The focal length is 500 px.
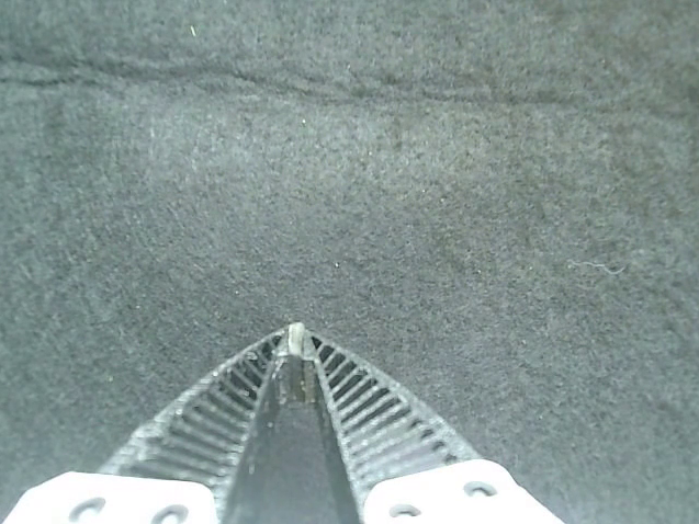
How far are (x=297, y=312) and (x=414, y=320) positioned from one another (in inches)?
1.57

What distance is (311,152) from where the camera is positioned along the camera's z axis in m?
0.181

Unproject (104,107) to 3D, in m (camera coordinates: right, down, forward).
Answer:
(-0.087, -0.055, 0.175)

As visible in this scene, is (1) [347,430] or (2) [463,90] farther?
(2) [463,90]

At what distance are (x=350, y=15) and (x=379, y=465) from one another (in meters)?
0.166

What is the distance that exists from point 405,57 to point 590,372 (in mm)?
131

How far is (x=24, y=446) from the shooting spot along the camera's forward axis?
15.2 cm

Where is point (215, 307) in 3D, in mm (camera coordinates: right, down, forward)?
(-45, 15, 166)

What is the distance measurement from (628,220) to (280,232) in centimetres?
12.7

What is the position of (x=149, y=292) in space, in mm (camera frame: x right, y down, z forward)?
(-67, 10, 166)

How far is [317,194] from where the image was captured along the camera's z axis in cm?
17.8

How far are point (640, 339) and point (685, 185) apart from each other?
2.42 inches

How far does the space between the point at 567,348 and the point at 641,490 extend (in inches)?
1.99

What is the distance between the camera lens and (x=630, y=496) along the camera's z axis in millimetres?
165

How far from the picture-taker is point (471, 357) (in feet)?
0.560

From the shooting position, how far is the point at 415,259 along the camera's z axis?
0.578 ft

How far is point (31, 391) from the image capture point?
0.512ft

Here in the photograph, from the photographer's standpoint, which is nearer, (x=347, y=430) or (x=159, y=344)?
(x=347, y=430)

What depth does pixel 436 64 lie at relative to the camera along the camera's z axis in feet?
0.618

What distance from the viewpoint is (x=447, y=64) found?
189 mm
